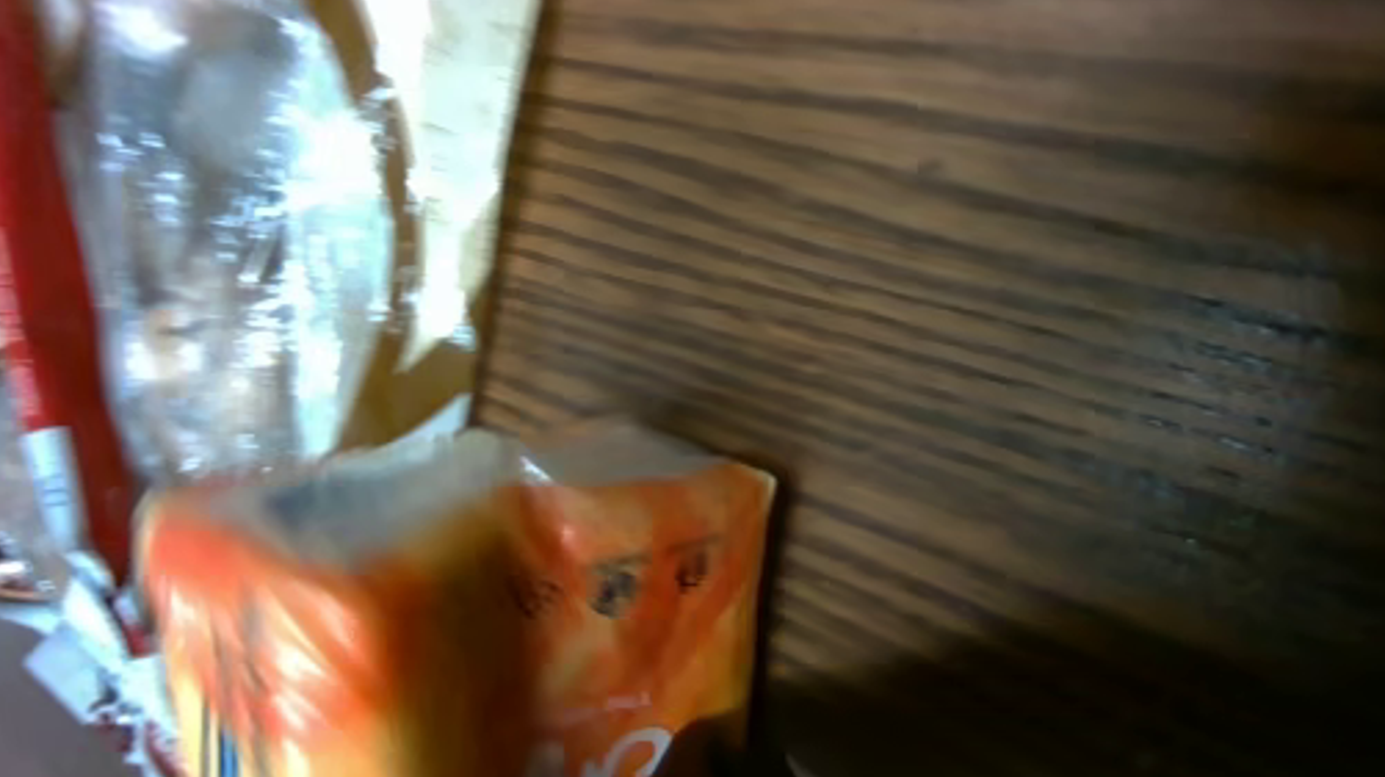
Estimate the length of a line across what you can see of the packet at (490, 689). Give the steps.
Actual span ≈ 5.4 cm
Edges: (172, 696), (747, 684)
Span in the image = √((747 − 172)² + (696 − 684)²) = 575 px
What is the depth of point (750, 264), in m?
0.093
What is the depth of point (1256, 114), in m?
0.065
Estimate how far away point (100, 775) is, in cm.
27.1
